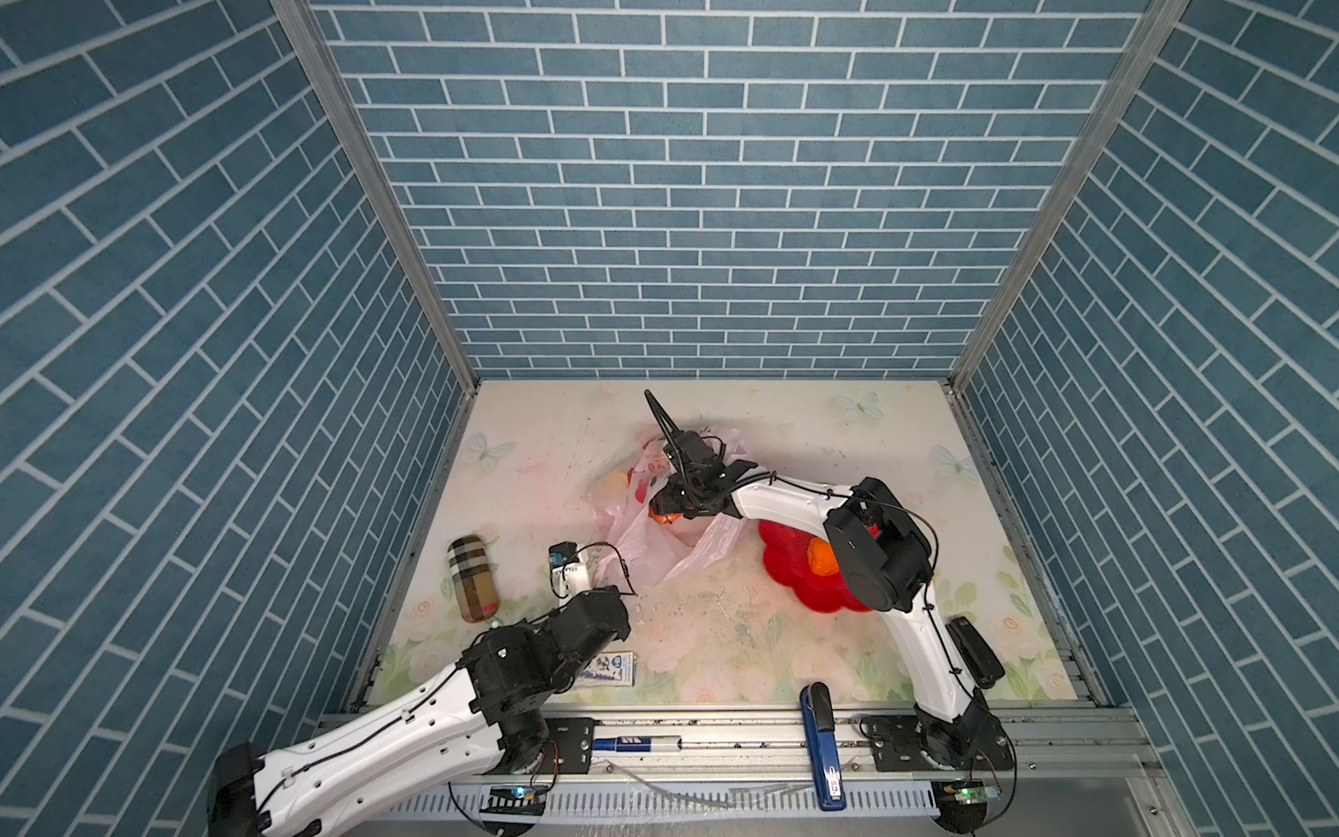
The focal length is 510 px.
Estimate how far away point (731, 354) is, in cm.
121.7
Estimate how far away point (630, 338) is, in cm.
118.0
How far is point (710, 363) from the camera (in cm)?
123.6
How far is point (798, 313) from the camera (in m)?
1.122
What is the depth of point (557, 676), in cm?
56.7
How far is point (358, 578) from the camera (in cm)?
86.4
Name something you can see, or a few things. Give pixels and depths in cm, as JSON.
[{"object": "blue black stapler", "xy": [816, 692], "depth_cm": 75.8}]
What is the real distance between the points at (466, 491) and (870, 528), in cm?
79.7
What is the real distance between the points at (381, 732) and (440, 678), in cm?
6.2
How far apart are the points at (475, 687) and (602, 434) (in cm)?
66.4
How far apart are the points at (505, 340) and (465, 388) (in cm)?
18.6
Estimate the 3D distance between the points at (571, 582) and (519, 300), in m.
0.663
